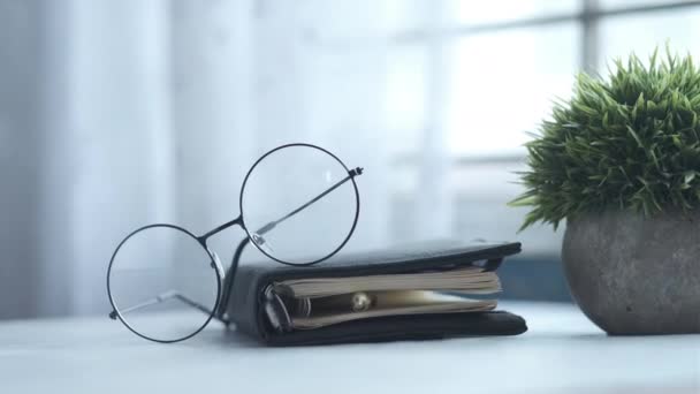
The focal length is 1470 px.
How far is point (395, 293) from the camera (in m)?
0.617
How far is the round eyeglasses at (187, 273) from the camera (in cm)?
65.7
